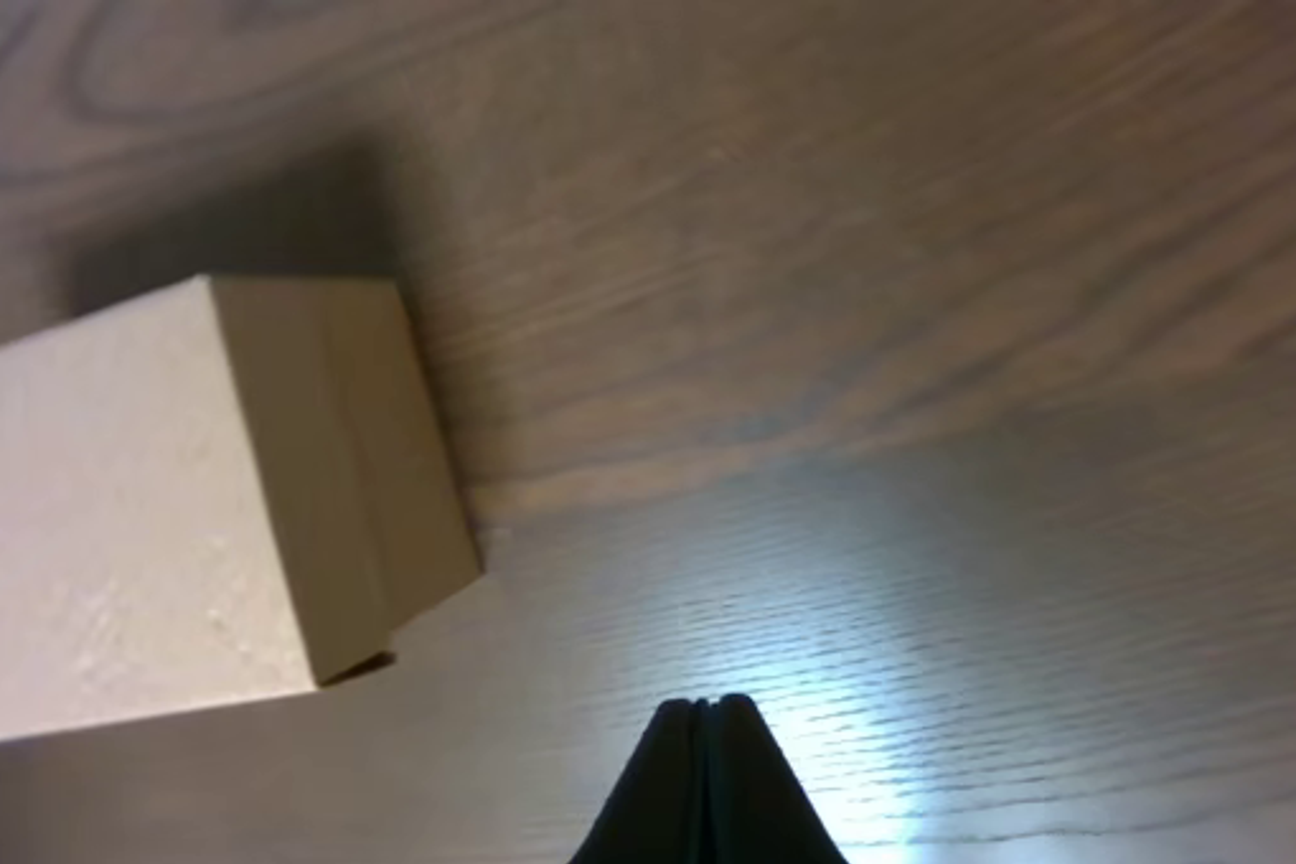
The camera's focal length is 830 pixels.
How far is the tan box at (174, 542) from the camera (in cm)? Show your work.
True span ≈ 13.6 cm
Edge pixels: (136, 301), (201, 708)
Apparent span = √((201 − 136)² + (708 − 301)²) = 412 px
Distance from the camera = focal length × true span ÷ apparent span = 830 × 13.6 ÷ 412 = 27.4 cm
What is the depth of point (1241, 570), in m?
0.28
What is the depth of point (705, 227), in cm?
31.0
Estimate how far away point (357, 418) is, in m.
0.31
